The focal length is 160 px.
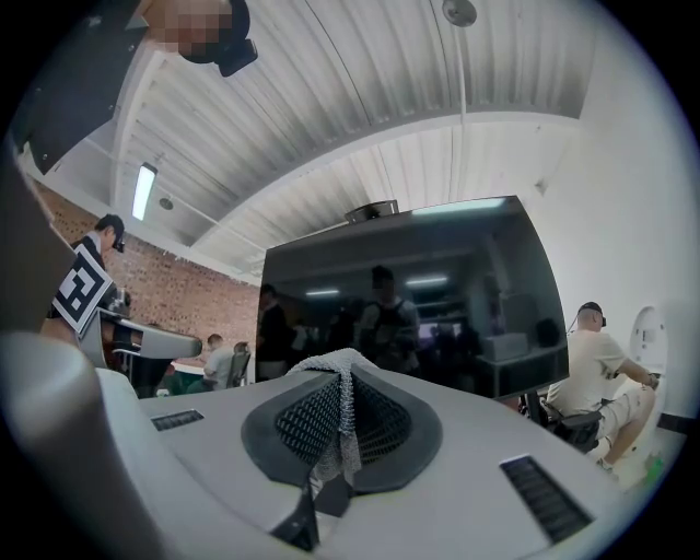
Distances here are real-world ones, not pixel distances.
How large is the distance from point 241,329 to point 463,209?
13.978 ft

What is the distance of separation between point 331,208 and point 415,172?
3.869 feet

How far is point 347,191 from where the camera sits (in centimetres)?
195.2

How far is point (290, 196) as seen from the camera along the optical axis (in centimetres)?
196.4

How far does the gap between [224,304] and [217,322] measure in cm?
41.0

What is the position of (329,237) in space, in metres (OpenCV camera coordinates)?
(-0.093, -0.182, 0.749)

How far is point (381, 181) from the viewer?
1793 mm

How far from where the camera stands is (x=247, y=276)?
3.674 meters

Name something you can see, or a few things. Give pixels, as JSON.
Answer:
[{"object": "cloth", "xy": [347, 405]}]

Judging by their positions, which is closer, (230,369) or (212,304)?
(230,369)

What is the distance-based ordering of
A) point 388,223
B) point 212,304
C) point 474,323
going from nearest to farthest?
point 474,323
point 388,223
point 212,304

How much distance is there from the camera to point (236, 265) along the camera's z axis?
3370 millimetres

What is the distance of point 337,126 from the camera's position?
1197mm

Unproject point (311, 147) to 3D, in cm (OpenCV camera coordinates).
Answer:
(-38.8, -130.6, 138.4)

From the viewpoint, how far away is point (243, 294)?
350.1 centimetres

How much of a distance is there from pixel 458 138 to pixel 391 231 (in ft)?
5.344

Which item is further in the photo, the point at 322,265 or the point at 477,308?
the point at 322,265

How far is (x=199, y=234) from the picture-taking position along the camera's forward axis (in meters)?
2.305
